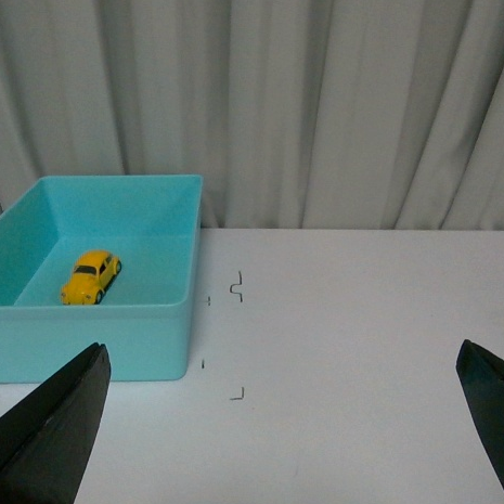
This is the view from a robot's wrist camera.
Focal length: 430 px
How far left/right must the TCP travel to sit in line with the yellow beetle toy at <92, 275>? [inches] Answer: About 7.0 inches left.
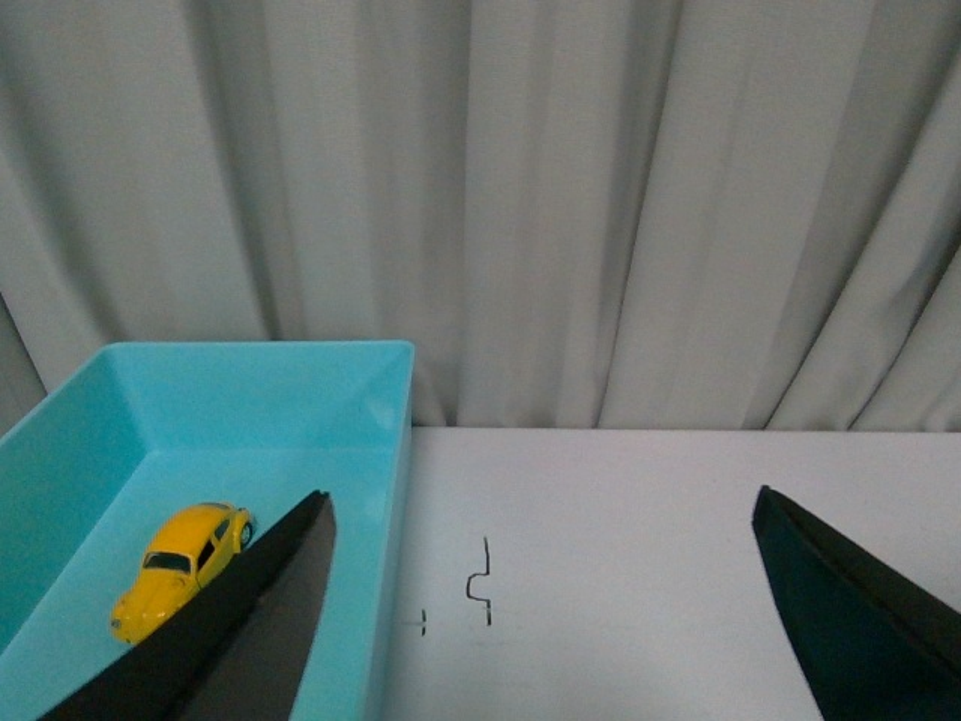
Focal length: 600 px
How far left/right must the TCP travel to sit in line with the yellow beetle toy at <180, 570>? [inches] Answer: About 7.4 inches left.
